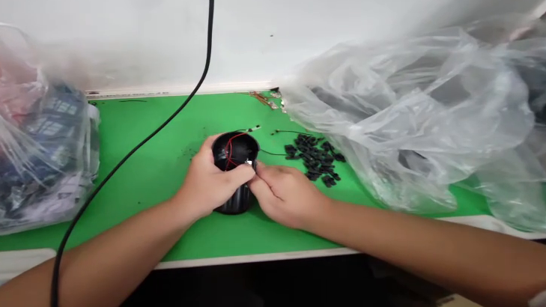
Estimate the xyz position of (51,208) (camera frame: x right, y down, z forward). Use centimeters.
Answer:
(-26.2, 8.9, 25.8)

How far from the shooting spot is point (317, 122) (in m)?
0.328

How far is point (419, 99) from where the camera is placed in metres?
0.313

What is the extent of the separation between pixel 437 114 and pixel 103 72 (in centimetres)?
53.0

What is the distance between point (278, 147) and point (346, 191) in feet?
0.413

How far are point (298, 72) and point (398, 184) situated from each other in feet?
1.010

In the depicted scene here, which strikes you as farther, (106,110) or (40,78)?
(106,110)

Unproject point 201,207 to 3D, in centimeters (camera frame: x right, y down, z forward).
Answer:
(-8.2, 7.9, 28.0)

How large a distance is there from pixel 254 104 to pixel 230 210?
265 millimetres

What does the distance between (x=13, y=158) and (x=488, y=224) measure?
1.874 ft

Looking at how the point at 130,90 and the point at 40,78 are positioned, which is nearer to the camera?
the point at 40,78

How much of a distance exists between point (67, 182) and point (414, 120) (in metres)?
0.434

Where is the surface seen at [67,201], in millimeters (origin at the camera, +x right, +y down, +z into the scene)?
(-255, 82, 272)

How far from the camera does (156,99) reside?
42.4 centimetres

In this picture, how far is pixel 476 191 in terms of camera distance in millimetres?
401

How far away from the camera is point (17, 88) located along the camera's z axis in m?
0.228

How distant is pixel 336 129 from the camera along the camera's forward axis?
0.313 m

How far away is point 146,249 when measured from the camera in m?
0.246

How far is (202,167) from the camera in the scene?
0.295m

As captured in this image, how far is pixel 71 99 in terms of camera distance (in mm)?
312
